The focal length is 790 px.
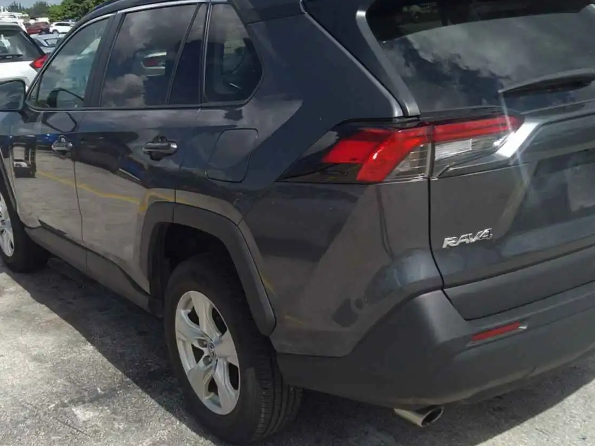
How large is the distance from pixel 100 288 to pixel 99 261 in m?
1.36

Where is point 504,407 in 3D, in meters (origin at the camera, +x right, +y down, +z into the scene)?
(0.92, 0.82, 3.57)

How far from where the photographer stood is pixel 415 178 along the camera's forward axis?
2.47 metres

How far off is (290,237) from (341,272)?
231 mm

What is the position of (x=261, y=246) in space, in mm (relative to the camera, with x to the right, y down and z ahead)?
(-131, 83, 2819)

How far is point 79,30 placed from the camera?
460 centimetres

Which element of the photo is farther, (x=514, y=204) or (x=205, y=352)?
(x=205, y=352)

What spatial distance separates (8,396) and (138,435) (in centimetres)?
87

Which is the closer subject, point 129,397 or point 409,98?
point 409,98

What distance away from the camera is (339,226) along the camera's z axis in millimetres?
2563

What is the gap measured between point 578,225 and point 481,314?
1.67ft

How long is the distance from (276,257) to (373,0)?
925 millimetres

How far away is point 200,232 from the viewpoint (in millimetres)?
3356

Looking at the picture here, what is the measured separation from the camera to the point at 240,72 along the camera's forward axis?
309 centimetres

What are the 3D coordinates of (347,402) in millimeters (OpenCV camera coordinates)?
(231, 839, 3697)

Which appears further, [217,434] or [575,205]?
[217,434]

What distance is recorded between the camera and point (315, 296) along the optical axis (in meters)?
2.69

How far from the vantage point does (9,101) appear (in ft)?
16.7

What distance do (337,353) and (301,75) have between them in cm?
96

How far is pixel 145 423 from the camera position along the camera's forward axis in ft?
11.7

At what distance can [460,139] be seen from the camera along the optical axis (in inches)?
98.6
